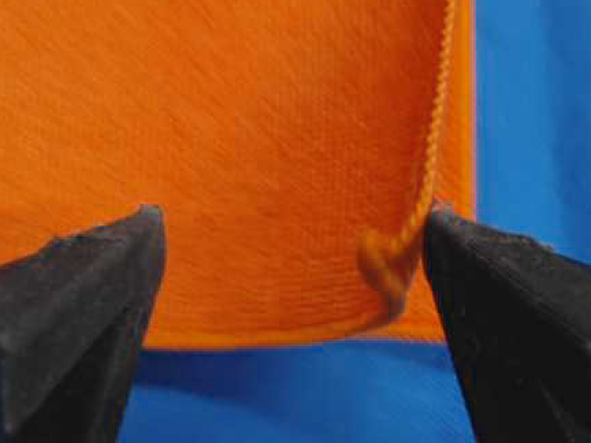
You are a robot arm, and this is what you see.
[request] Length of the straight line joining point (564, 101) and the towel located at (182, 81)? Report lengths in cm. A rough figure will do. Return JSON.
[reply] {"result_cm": 10}
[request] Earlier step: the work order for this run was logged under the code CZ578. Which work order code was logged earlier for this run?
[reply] The work order code logged earlier was CZ578.
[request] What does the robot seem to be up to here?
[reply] It seems to be handling a cord over a piece of cloth, though the exact goal isn't clear from this one photo.
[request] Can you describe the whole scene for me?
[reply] A flat orange cloth-like piece lies on a blue surface, with an orange or yellowish cord running down and curving along its lower part. Two dark gripper fingers reach in from the left and right edges. The view is close up and somewhat blurry.
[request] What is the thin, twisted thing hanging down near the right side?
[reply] It looks like an orange or yellowish cord or rope.
